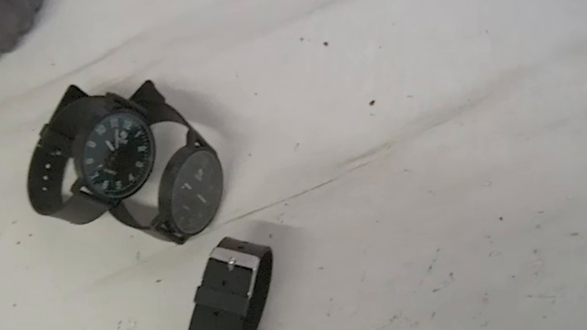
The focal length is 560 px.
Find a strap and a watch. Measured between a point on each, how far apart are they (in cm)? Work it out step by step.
Strap: pixel (229, 299), depth ~ 22.7 cm
Watch: pixel (97, 134), depth ~ 24.8 cm
Offset in the image plane ~ 8.9 cm
Depth offset = 24.8 - 22.7 = 2.1 cm
Distance = sqrt(offset in the image plane**2 + depth offset**2) = sqrt(8.9**2 + 2.1**2) = 9.1 cm
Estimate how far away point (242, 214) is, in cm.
27.9
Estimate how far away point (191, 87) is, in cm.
31.3
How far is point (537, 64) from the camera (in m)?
0.276
